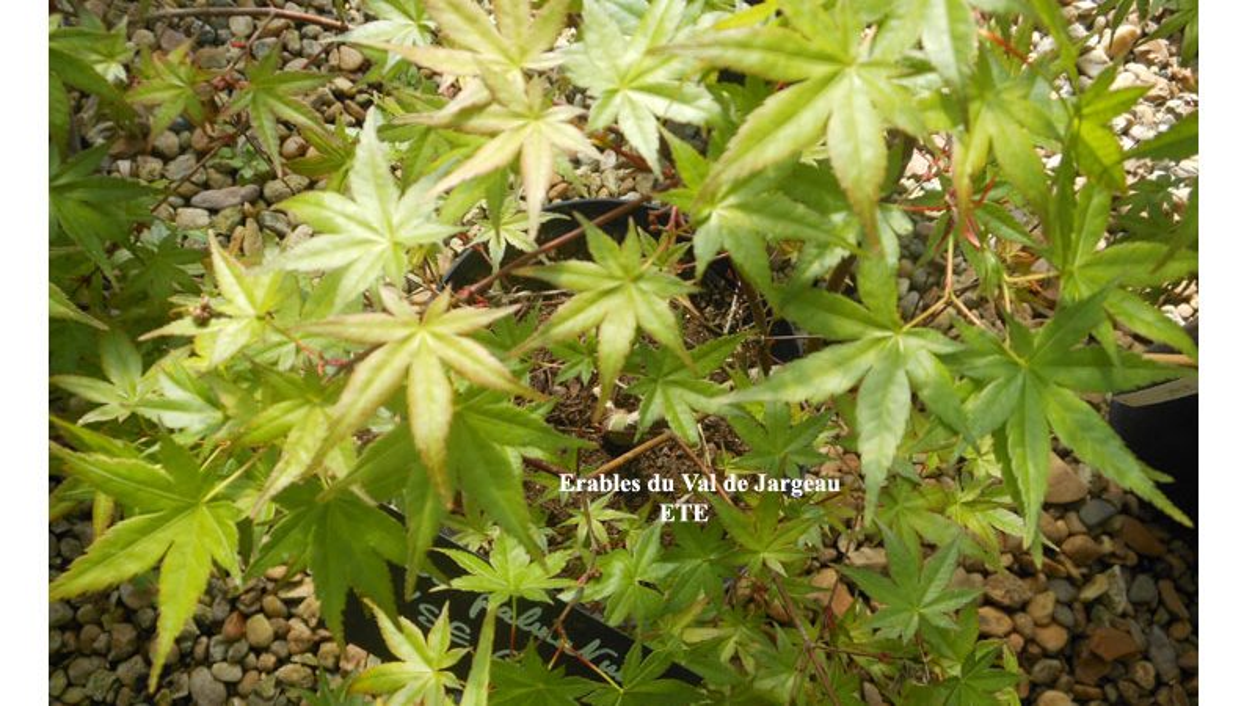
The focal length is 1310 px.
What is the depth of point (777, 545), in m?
0.47
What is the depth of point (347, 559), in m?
0.38
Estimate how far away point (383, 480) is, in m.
0.37
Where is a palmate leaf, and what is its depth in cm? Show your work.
Position in the image: (410, 367)
Edges: (259, 499), (510, 308)
Apparent size = sqrt((510 - 259)^2 + (499 - 308)^2) = 315 px
Actual size ≈ 8.5 cm
Distance = focal length * actual size / apparent size = 1310 * 8.5 / 315 = 35.3 cm
